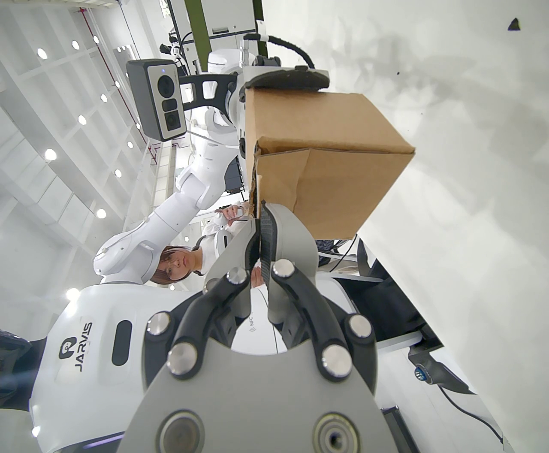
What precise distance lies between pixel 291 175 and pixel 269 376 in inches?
3.42

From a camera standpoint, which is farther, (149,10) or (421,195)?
(149,10)

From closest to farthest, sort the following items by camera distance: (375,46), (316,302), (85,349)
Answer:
(316,302)
(375,46)
(85,349)

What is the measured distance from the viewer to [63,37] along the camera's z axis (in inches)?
160.59

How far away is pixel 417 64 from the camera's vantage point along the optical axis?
171 millimetres

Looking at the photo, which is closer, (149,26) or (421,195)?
(421,195)

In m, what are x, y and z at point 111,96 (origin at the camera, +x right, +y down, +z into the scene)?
(-4.459, -3.432, 5.501)

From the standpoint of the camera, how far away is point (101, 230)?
178.90 inches

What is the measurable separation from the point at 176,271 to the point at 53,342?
1.776ft

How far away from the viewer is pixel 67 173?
402.4 cm

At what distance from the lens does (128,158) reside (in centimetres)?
571.2

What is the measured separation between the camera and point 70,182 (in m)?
4.149

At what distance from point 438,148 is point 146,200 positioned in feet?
21.749

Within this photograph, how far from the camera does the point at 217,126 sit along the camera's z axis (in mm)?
349

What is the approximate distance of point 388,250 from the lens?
0.300 metres

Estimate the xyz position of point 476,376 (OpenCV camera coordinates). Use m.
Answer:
(0.233, 0.179, 0.196)

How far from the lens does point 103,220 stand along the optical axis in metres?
4.773

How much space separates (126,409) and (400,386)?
1.967m

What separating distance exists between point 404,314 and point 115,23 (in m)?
8.215

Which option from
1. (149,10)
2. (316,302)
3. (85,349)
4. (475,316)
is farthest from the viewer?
(149,10)

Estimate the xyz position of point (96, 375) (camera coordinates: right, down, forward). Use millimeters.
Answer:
(-248, 230, 269)

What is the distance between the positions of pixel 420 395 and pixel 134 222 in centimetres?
608.0

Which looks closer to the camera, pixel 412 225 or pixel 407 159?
pixel 407 159
